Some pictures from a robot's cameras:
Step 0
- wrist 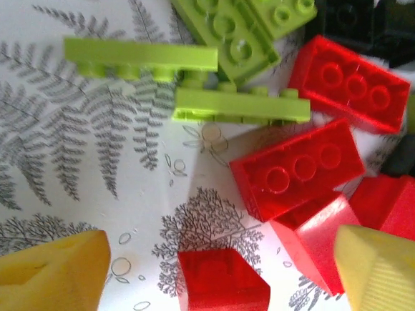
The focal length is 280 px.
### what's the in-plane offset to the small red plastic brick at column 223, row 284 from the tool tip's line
Right 0.1 cm, down 2.9 cm.

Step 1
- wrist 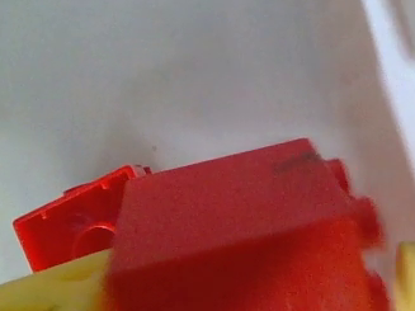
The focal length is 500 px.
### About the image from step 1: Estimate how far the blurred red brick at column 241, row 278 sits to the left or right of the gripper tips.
Left 0.4 cm.

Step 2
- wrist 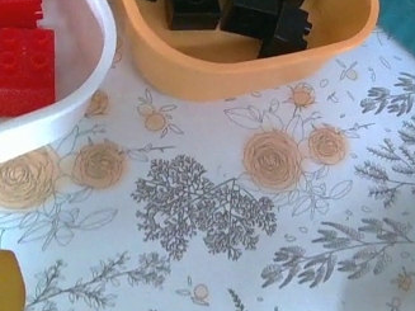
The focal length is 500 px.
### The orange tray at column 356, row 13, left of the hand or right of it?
Right.

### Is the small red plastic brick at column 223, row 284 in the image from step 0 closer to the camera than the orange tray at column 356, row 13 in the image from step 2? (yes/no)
Yes.

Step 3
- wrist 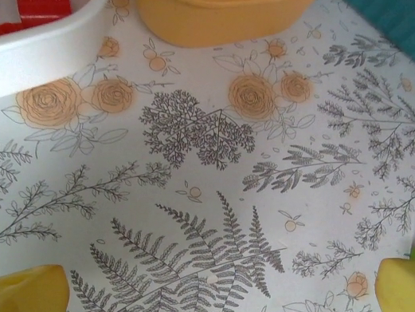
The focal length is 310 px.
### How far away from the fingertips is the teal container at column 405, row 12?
29.1 cm.

